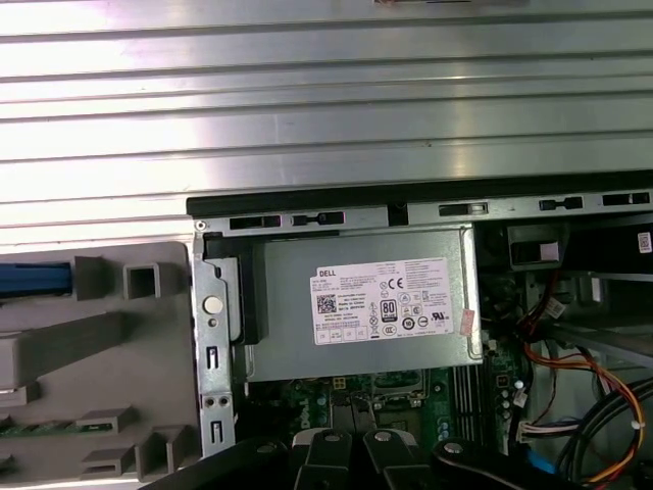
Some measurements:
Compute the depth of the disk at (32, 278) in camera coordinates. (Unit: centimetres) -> Approximately 28.8 cm.
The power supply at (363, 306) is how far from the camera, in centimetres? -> Approximately 22.3 cm.
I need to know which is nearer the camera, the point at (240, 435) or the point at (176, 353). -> The point at (240, 435).
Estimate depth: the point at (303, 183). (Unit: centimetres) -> Approximately 38.3 cm.
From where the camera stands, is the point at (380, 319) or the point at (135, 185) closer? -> The point at (380, 319).
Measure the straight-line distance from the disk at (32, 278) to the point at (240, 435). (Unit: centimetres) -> Approximately 19.8 cm.
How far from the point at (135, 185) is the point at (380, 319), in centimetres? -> Approximately 28.0 cm.
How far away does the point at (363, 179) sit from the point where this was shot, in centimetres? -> Approximately 38.4 cm.
